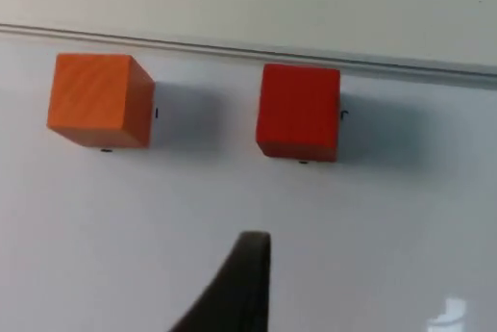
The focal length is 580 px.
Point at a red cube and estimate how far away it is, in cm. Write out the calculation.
Pixel: (299, 112)
Endpoints: (258, 109), (340, 117)
Span in the image = sqrt((340 - 258)**2 + (117 - 109)**2) = 82 px
Real span ~ 4.9 cm
Depth = focal length * real span / span in the image = 580 * 4.9 / 82 = 34.7 cm
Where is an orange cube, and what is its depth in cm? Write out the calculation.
Pixel: (97, 102)
Endpoints: (50, 98), (154, 102)
Span in the image = sqrt((154 - 50)**2 + (102 - 98)**2) = 104 px
Real span ~ 6.8 cm
Depth = focal length * real span / span in the image = 580 * 6.8 / 104 = 37.9 cm
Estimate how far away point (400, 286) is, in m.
0.37
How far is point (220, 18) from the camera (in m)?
0.44
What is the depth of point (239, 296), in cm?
9.0
